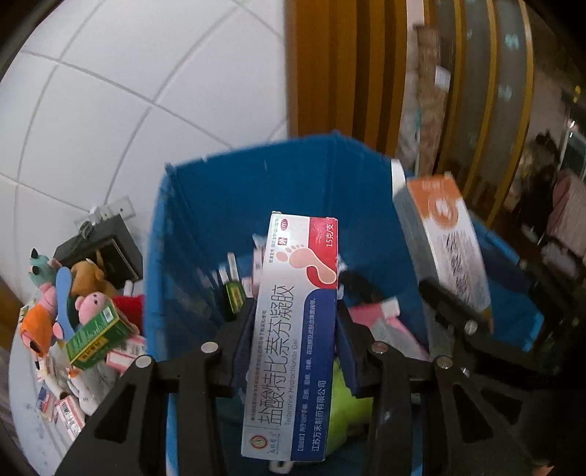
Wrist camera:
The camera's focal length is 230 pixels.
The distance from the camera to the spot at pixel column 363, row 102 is 23 in.
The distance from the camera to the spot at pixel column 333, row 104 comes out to 23 in.
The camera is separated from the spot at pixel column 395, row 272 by 17 in.
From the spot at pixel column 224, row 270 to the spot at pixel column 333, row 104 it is 23 in.
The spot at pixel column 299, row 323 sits 4 in from the camera.
